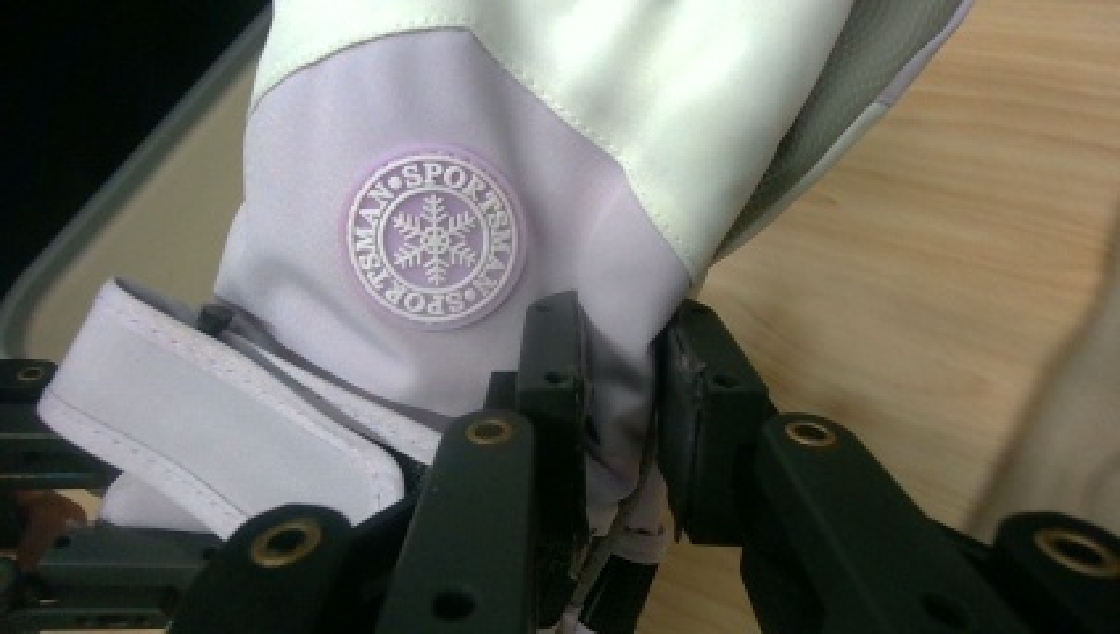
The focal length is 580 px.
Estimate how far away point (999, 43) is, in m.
0.259
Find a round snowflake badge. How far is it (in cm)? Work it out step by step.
Location: (434, 236)
Edges: (347, 237), (519, 237)
Size in the image = 519 - 347 = 172 px
Actual size ≈ 2.7 cm
Depth = focal length * actual size / size in the image = 580 * 2.7 / 172 = 9.1 cm
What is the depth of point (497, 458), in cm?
6.6
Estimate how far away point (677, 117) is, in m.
0.084
